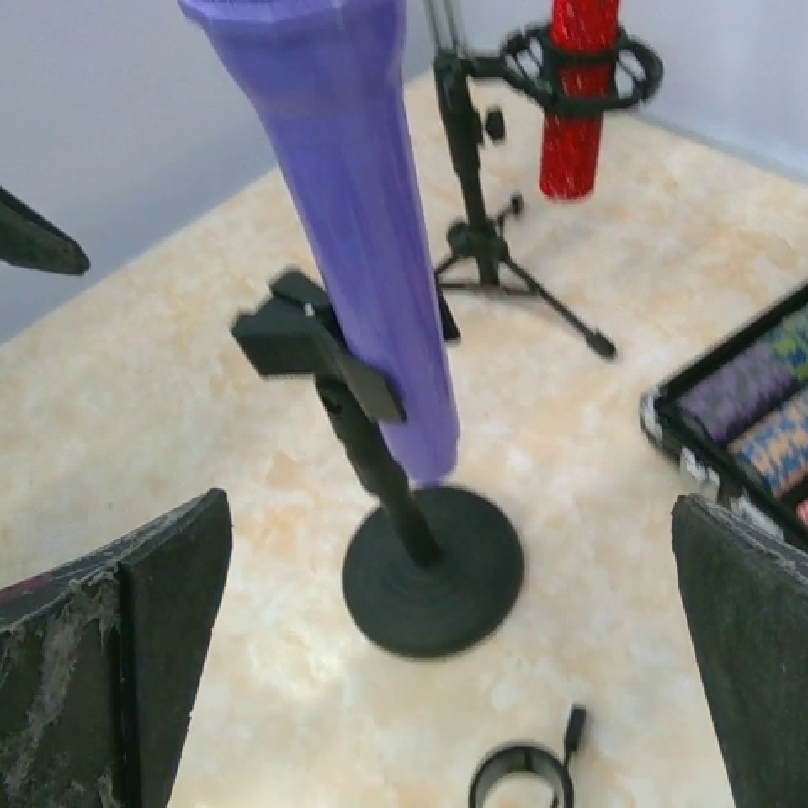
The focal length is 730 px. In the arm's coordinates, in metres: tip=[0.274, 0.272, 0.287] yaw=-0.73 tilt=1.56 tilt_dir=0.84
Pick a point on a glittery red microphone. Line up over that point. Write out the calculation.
Glittery red microphone: pixel (566, 155)
Spot straight below the gripper: (547, 803)
Error right in the image ≈ 0.047 m
Error up in the image ≈ 0.352 m
Image right, in the arm's axes = (cos(yaw), sin(yaw)) = (cos(-0.73), sin(-0.73)) = (0.745, -0.667)
Image up, in the arm's axes = (-sin(yaw), cos(yaw)) = (0.667, 0.745)
Move = error right × image right + error up × image up = 0.047 × (0.745, -0.667) + 0.352 × (0.667, 0.745) = (0.270, 0.231) m
New position = tip + move = (0.274, 0.272) + (0.270, 0.231) = (0.544, 0.503) m
Distance to move = √(0.270² + 0.231²) = 0.355 m
Lined up before the move (within 0.02 m)? 0.355 ≥ 0.02, so no
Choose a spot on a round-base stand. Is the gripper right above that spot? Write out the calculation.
Round-base stand: pixel (426, 610)
Spot straight below the gripper: (547, 803)
Error right in the image ≈ -0.061 m
Error up in the image ≈ 0.098 m
Image right, in the arm's axes = (cos(yaw), sin(yaw)) = (cos(-0.73), sin(-0.73)) = (0.745, -0.667)
Image up, in the arm's axes = (-sin(yaw), cos(yaw)) = (0.667, 0.745)
Move = error right × image right + error up × image up = -0.061 × (0.745, -0.667) + 0.098 × (0.667, 0.745) = (0.020, 0.114) m
New position = tip + move = (0.274, 0.272) + (0.020, 0.114) = (0.294, 0.386) m
Distance to move = √(0.020² + 0.114²) = 0.116 m
Lined up (within 0.02 m)? 0.116 ≥ 0.02, so no
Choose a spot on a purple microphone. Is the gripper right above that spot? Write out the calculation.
Purple microphone: pixel (308, 51)
Spot straight below the gripper: (547, 803)
Error right in the image ≈ -0.019 m
Error up in the image ≈ 0.069 m
Image right, in the arm's axes = (cos(yaw), sin(yaw)) = (cos(-0.73), sin(-0.73)) = (0.745, -0.667)
Image up, in the arm's axes = (-sin(yaw), cos(yaw)) = (0.667, 0.745)
Move = error right × image right + error up × image up = -0.019 × (0.745, -0.667) + 0.069 × (0.667, 0.745) = (0.032, 0.064) m
New position = tip + move = (0.274, 0.272) + (0.032, 0.064) = (0.306, 0.336) m
Distance to move = √(0.032² + 0.064²) = 0.072 m
Lined up (within 0.02 m)? 0.072 ≥ 0.02, so no
